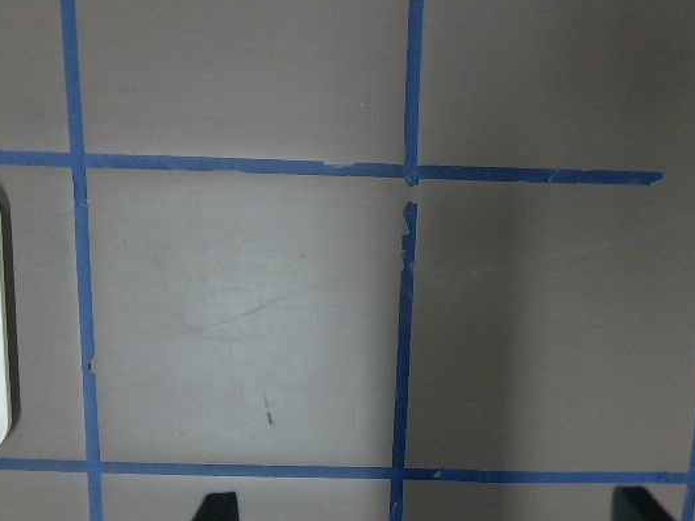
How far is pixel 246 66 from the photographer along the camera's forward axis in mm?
436

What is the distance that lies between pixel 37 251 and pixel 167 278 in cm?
9.6

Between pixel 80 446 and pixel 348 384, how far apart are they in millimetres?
217

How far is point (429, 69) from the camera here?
17.05 inches

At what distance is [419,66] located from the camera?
0.433m

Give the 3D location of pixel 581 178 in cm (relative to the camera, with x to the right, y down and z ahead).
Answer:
(17.1, -6.0, 44.2)

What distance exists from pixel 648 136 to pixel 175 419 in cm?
41.4

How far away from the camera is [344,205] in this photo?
450mm

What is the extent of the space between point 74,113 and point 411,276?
0.877ft

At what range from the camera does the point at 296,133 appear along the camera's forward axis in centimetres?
44.2

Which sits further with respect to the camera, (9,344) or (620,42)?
(9,344)

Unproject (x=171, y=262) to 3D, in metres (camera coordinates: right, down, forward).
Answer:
(-0.130, 0.002, 0.460)

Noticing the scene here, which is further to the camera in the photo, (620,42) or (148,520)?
(148,520)

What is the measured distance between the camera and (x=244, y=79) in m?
0.438

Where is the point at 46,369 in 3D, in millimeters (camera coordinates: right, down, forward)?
(-230, 83, 475)

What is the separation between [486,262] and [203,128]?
0.747ft

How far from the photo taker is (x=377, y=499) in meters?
0.487

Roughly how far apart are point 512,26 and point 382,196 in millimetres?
148

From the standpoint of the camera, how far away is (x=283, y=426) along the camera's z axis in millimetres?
479

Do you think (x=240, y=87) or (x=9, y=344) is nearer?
(x=240, y=87)

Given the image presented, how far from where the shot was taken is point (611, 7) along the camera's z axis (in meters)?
0.423
